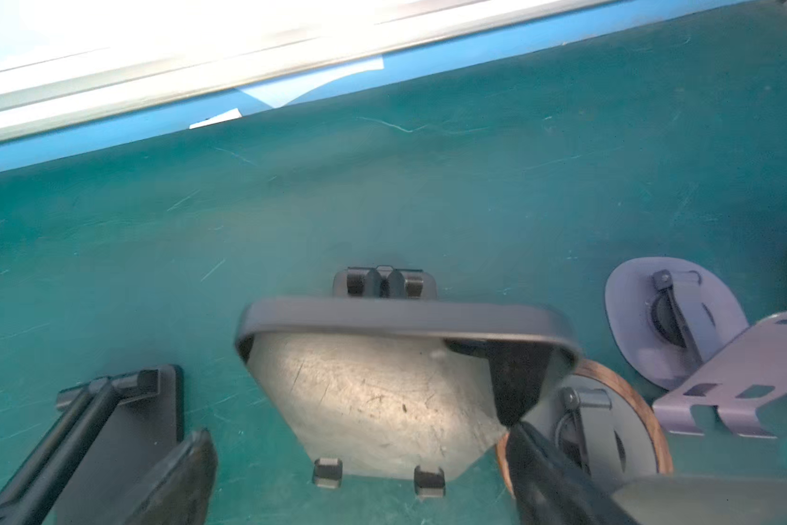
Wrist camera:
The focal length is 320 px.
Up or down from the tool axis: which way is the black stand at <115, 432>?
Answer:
down
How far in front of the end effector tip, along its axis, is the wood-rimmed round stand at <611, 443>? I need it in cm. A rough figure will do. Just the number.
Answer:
5
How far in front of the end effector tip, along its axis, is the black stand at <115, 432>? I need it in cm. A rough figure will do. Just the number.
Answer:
7
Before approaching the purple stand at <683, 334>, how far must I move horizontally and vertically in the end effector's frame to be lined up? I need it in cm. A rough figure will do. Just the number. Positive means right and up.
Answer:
[20, -3]
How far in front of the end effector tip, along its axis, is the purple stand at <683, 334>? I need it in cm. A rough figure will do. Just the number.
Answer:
10
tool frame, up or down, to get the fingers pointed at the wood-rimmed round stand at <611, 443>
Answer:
down
